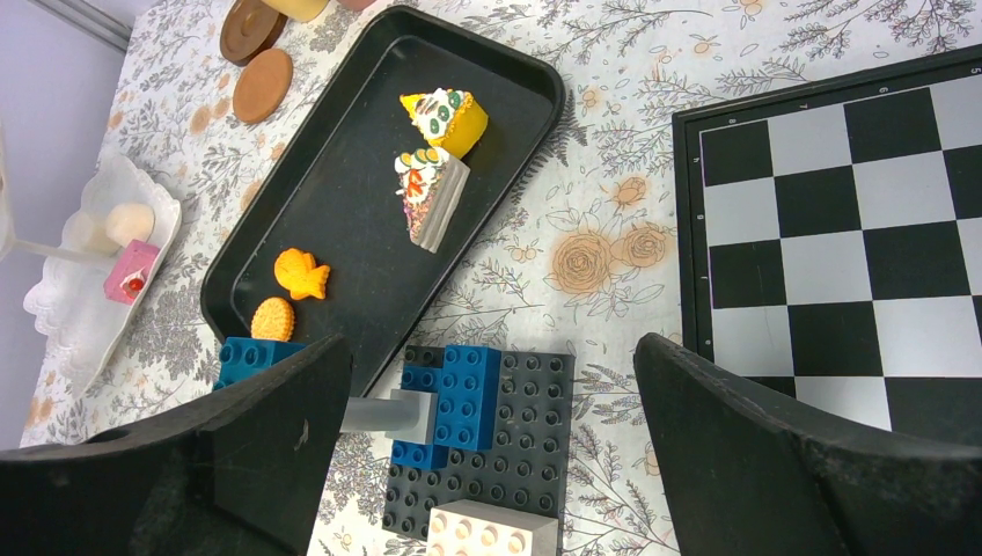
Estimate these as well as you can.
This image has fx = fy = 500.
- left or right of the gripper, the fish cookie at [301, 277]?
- Left
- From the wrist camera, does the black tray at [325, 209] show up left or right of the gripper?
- Left
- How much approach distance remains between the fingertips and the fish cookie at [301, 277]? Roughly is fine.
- 20 cm
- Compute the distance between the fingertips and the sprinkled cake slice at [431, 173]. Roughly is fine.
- 24 cm
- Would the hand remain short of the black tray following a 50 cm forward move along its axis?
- No
